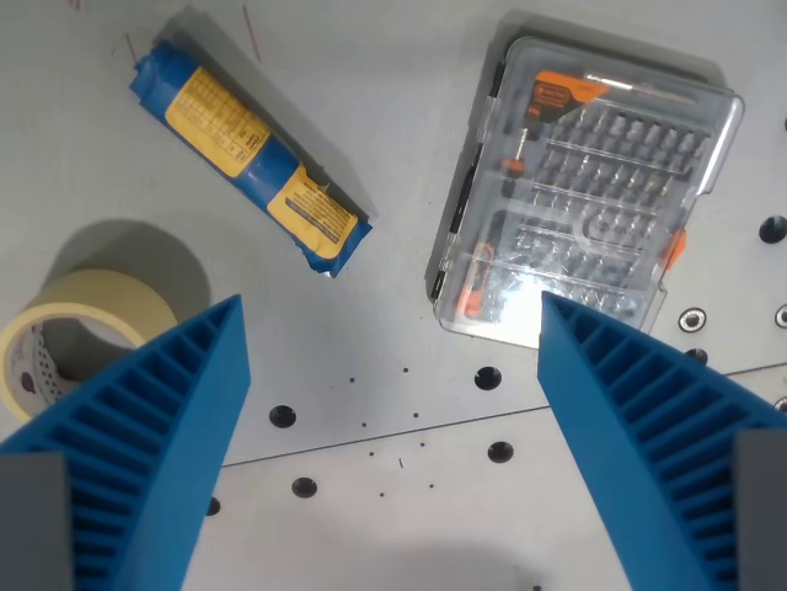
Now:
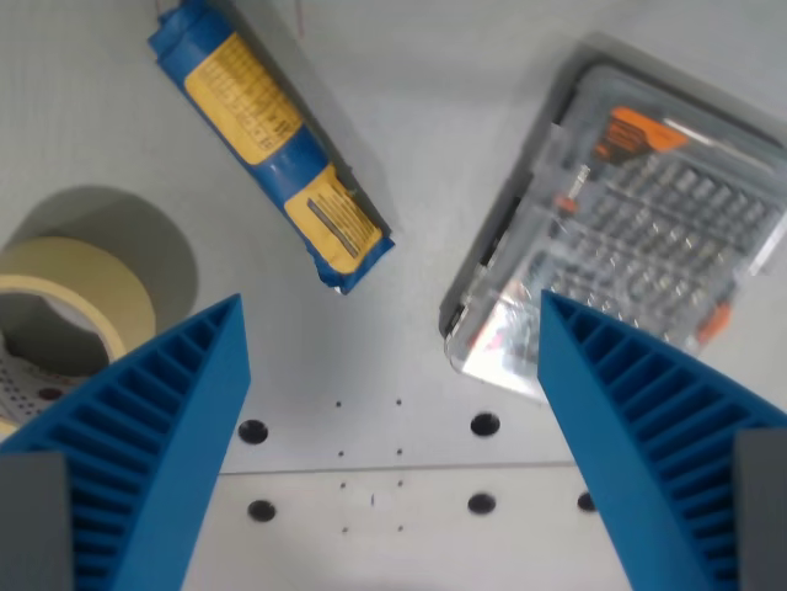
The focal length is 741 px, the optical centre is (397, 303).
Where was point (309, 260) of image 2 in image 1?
[298, 253]
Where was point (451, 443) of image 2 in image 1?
[461, 400]
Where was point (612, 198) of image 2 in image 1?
[556, 153]
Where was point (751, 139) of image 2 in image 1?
[670, 77]
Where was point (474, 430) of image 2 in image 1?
[478, 385]
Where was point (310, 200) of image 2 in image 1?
[288, 199]
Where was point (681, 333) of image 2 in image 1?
[645, 262]
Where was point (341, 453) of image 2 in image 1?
[364, 424]
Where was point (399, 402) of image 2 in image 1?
[405, 369]
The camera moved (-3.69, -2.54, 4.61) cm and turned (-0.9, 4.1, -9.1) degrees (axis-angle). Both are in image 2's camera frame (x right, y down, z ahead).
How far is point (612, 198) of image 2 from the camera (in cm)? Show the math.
Same point in image 1: (556, 153)
Lens distortion: small
With the camera's turn undone = (556, 153) rotated by (0.9, -4.1, 9.1) degrees = (524, 166)
Shift in x = 524 - 612 = -88 px
Pixels from centre = 524 - 397 = 127 px
Depth = (focal length * move right - pixels from centre * move ahead) / shift = (741 * (-3.69) - 127 * 4.61) / (-88) = (-2734.29 - 585.47) / (-88) = -3319.76 / (-88) = 37.7 cm
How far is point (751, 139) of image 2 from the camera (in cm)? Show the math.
Same point in image 1: (670, 77)
Lens distortion: small
With the camera's turn undone = (670, 77) rotated by (0.9, -4.1, 9.1) degrees = (645, 111)
Shift in x = 645 - 751 = -106 px
Pixels from centre = 645 - 397 = 248 px
Depth = (focal length * move right - pixels from centre * move ahead) / shift = (741 * (-3.69) - 248 * 4.61) / (-106) = (-2734.29 - 1143.28) / (-106) = -3877.57 / (-106) = 36.6 cm
